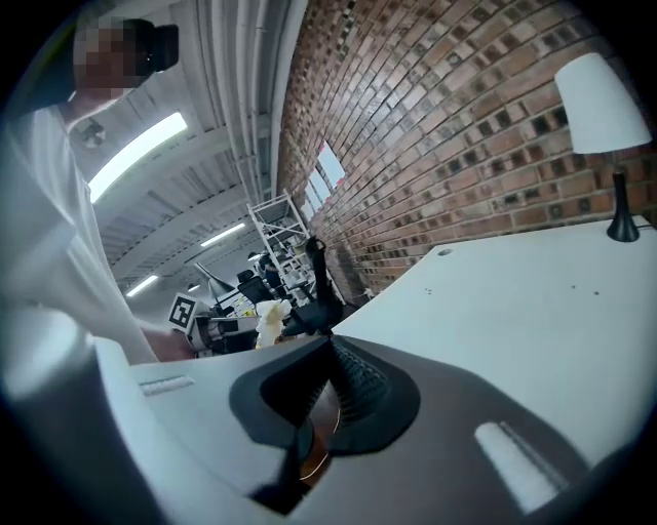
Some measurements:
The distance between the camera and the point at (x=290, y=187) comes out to 2.03 m.
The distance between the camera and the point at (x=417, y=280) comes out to 0.47 m.
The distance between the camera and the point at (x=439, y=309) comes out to 0.30 m.
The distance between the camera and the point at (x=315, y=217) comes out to 1.79 m.
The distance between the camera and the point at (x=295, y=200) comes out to 2.12 m.
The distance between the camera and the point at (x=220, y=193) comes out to 2.81 m.
